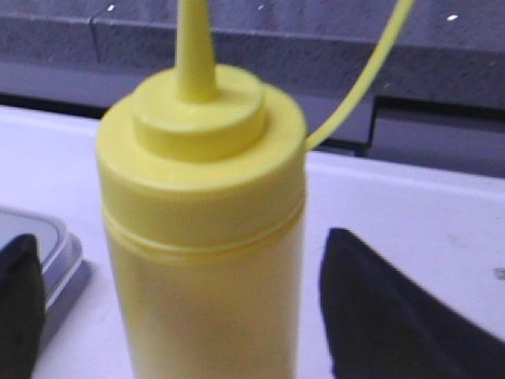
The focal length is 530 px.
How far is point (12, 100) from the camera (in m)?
0.538
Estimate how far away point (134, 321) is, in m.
0.174
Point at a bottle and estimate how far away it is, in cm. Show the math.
Position in the image: (201, 154)
Endpoints: (101, 188), (303, 188)
Apparent size = 303 − 101 = 202 px
True size ≈ 5.9 cm
Depth = focal length × true size / apparent size = 530 × 5.9 / 202 = 15.5 cm
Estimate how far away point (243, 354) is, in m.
0.173
